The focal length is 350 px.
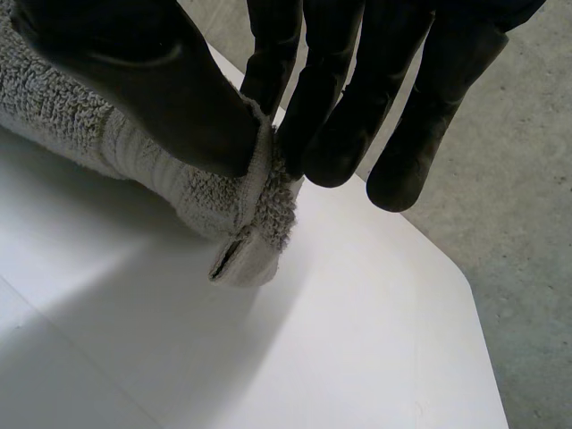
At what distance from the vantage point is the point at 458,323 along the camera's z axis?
44.4cm

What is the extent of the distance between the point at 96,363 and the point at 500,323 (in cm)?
70.1

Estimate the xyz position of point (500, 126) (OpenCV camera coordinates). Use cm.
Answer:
(33.6, -13.2, 54.0)

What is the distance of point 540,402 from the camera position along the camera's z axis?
669mm

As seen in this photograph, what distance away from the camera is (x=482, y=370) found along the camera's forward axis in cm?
39.6

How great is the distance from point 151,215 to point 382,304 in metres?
0.235

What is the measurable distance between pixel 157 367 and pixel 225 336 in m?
0.046

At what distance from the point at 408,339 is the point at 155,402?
25.3 centimetres

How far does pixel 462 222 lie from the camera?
60.7 centimetres

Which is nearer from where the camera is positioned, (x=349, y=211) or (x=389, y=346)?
(x=389, y=346)

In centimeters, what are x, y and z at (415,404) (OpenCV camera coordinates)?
(10.3, 15.1, 27.3)

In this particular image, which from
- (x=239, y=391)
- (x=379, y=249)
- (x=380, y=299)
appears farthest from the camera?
(x=379, y=249)

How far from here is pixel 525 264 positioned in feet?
1.948

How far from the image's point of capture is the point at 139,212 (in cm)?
23.3

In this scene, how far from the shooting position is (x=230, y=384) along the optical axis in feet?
0.612

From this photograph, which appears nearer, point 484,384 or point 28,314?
point 28,314

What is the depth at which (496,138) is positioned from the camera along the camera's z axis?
548mm
